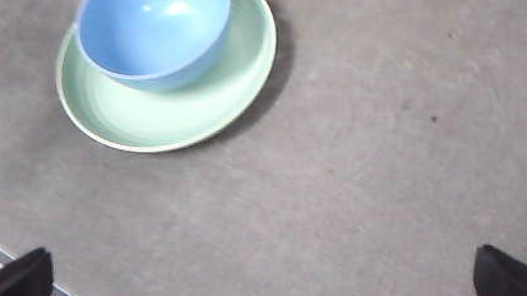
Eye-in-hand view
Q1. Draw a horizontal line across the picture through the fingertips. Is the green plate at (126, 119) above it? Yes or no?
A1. yes

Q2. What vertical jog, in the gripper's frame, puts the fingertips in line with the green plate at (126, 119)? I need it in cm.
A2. 10.5 cm down

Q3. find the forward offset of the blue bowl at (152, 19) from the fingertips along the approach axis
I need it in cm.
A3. 42.3 cm

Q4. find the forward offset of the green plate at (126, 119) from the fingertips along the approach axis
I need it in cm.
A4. 37.1 cm

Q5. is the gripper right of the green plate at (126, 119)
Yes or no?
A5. yes

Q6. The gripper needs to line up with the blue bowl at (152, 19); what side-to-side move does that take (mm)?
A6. 101 mm left

